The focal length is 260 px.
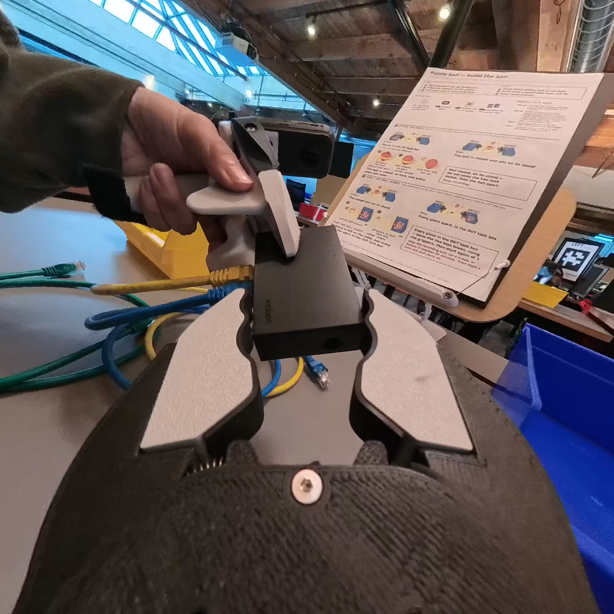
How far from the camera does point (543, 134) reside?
1.298 feet

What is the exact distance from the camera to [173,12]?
4.69 meters

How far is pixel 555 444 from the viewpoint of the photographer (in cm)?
29.4

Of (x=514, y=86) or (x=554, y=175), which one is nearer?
(x=554, y=175)

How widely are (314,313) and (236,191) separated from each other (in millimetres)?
96

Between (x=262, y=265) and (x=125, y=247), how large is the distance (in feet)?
1.36

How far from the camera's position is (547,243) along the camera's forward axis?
0.35m

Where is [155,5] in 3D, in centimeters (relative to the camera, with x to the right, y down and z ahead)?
(-269.7, -535.2, 457.9)

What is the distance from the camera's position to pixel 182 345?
0.293ft

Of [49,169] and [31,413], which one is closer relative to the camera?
[31,413]

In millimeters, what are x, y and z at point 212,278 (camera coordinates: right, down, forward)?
(-56, -17, 152)

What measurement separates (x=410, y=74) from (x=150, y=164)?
6427 mm

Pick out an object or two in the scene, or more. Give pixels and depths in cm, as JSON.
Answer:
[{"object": "black switch", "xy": [305, 299], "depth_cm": 12.6}]

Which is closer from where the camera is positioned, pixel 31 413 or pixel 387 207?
pixel 31 413

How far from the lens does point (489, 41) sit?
3348mm

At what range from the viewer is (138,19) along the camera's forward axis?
15.282 ft

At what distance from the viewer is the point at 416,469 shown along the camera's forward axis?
0.204 feet

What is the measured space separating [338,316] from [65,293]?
1.031ft
